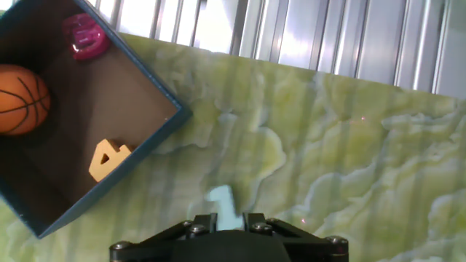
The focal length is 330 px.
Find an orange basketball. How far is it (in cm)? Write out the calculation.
Position in the image: (21, 98)
Endpoints: (25, 68), (25, 132)
Span in the image = 132 − 68 = 64 px
Physical span ≈ 5.4 cm
Distance = focal length × physical span ÷ span in the image = 330 × 5.4 ÷ 64 = 27.8 cm
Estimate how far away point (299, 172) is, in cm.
32.0
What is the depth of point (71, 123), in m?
0.315
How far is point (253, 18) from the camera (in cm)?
32.4
